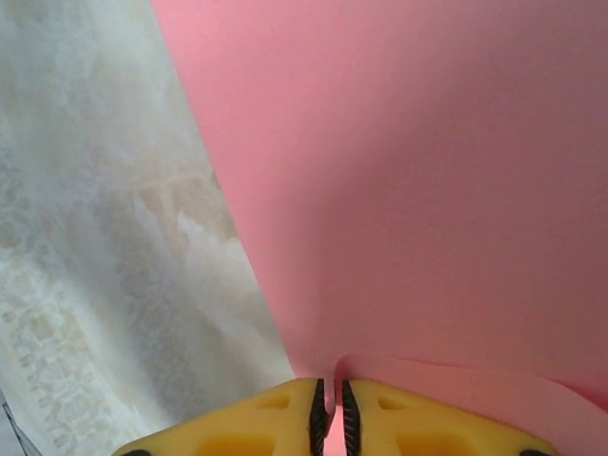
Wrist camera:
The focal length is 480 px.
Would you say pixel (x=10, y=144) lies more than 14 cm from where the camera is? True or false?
true
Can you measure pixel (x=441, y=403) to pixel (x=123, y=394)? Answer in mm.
~169 mm
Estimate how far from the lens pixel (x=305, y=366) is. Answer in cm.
Maybe 10.0 cm.
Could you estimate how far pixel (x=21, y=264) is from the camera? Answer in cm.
It's 25.1 cm away.
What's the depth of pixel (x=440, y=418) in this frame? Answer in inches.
Maybe 2.8 in.
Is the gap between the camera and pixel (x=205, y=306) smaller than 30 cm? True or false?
true
